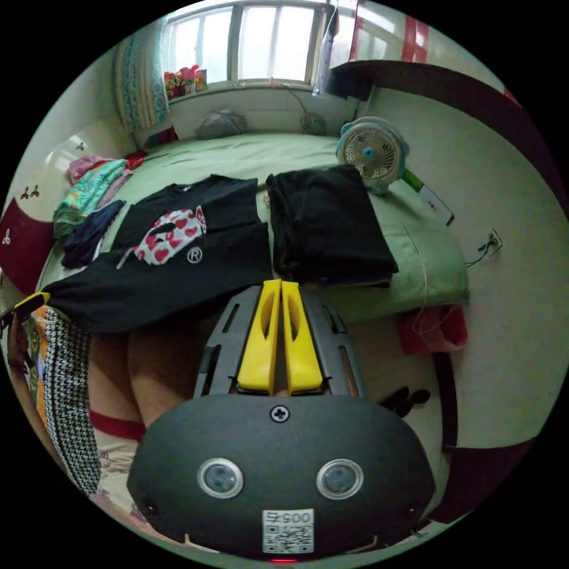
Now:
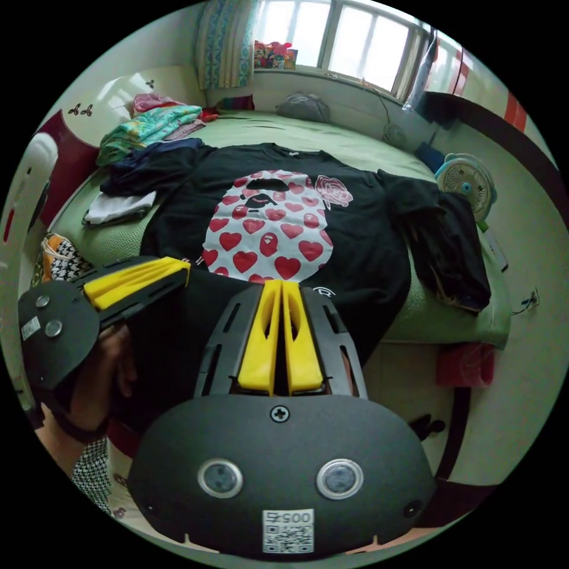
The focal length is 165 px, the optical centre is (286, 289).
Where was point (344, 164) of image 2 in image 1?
[234, 179]
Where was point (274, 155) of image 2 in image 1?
[172, 196]
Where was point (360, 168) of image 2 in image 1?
[250, 177]
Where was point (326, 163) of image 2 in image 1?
[213, 187]
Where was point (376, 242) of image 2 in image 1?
[233, 251]
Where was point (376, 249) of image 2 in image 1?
[232, 258]
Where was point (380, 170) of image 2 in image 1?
[257, 175]
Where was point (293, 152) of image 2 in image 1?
[187, 186]
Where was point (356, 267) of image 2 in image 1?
[211, 280]
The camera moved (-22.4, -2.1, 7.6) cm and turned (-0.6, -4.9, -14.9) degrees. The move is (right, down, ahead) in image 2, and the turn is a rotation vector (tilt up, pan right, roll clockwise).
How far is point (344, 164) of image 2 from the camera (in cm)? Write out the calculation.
In image 1: (234, 179)
Lens distortion: too large to triangulate
Depth by eye ≈ 42.2 cm
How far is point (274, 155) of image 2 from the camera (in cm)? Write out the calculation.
In image 1: (172, 196)
Lens distortion: too large to triangulate
Depth by eye ≈ 38.9 cm
